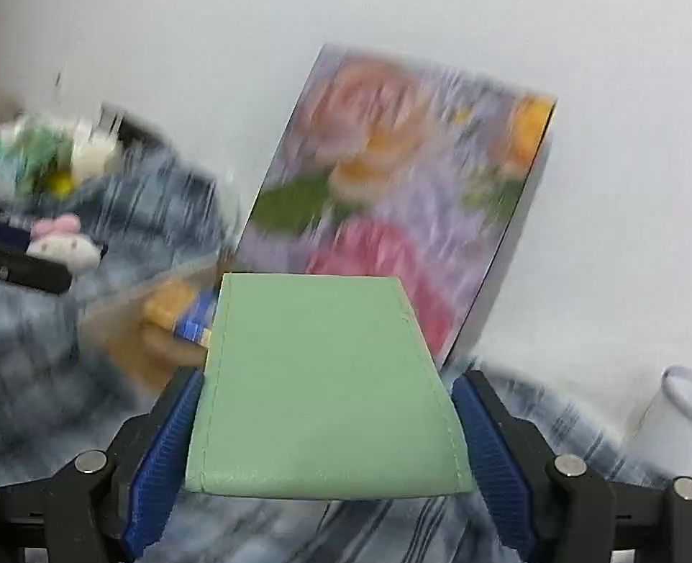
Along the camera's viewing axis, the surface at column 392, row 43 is 48.5 centimetres out.
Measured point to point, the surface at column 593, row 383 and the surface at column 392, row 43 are 48.0 centimetres apart.
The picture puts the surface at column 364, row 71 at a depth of 47.8 centimetres.
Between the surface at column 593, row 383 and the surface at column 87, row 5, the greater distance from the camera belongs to the surface at column 87, row 5.
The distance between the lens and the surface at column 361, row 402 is 11.5 centimetres.
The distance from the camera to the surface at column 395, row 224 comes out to 45.4 centimetres.
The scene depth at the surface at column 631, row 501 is 6.7 centimetres.
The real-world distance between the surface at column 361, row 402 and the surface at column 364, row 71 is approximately 45.7 centimetres.
